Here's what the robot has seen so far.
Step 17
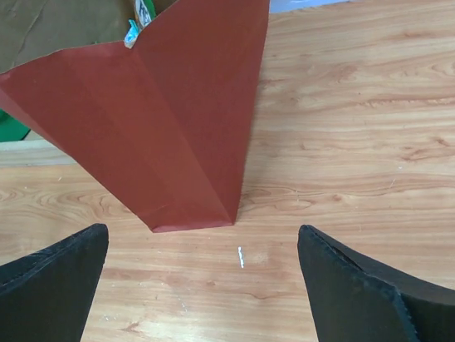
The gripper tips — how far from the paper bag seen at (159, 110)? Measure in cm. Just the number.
12.9
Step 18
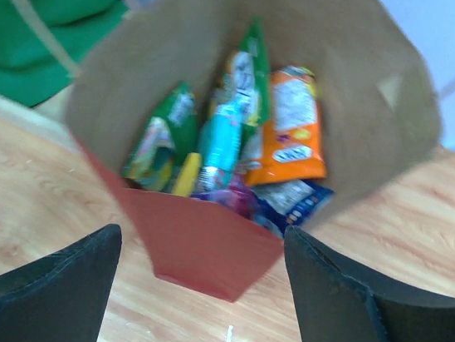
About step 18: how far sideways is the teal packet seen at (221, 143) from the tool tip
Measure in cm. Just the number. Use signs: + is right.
1.4
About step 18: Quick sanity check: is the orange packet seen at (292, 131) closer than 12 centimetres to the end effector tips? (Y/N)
N
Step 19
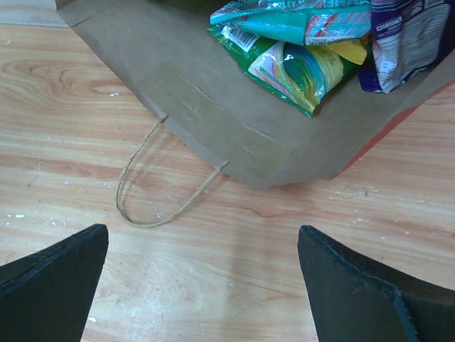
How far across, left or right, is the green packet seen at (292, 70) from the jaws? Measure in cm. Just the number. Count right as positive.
7.3
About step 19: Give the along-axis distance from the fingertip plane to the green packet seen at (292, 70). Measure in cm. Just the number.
17.7
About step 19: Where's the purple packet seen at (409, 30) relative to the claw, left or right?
right
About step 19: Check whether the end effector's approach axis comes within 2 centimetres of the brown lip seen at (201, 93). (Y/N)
N
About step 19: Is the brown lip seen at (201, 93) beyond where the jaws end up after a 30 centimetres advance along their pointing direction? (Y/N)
N
